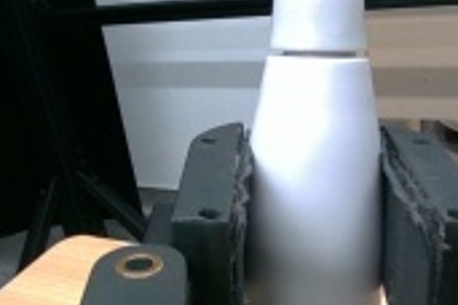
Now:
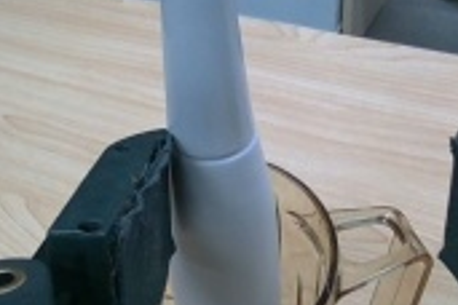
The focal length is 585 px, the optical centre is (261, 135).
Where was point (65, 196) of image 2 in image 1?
out of view
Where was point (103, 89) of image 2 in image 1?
out of view
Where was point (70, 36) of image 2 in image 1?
hidden
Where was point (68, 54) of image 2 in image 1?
out of view
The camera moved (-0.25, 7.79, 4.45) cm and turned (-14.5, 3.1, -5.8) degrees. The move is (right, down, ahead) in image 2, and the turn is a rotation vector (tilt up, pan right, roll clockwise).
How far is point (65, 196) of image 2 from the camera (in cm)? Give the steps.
In image 1: out of view, so can't triangulate
Estimated depth ≈ 31.4 cm
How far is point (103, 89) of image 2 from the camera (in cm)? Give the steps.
In image 1: out of view, so can't triangulate
Estimated depth ≈ 39.7 cm
